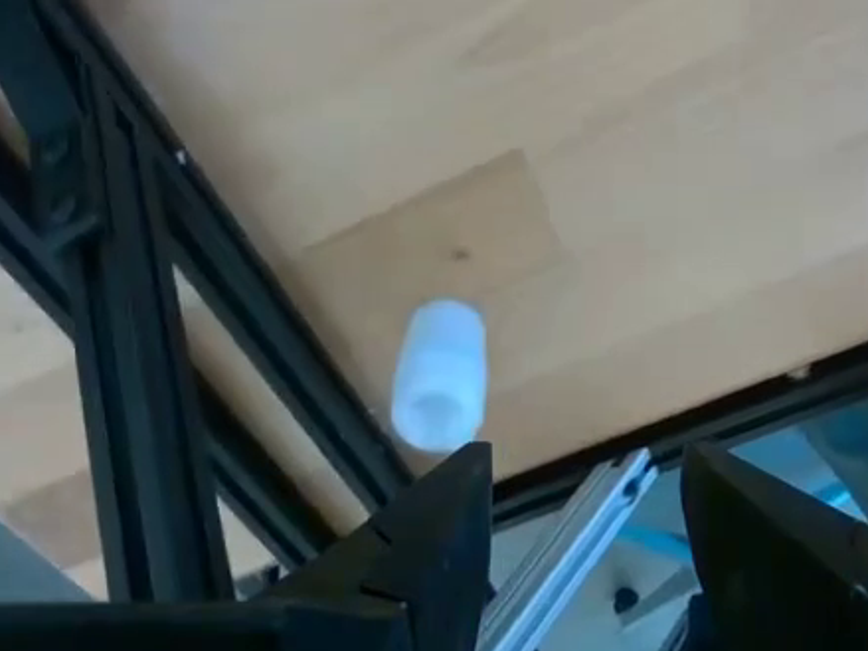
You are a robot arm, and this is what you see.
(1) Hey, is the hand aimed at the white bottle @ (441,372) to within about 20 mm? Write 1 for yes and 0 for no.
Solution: 0
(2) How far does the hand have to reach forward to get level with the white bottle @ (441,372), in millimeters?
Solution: 111 mm.
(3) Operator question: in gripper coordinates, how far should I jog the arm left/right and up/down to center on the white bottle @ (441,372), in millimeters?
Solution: Left: 39 mm / down: 24 mm.
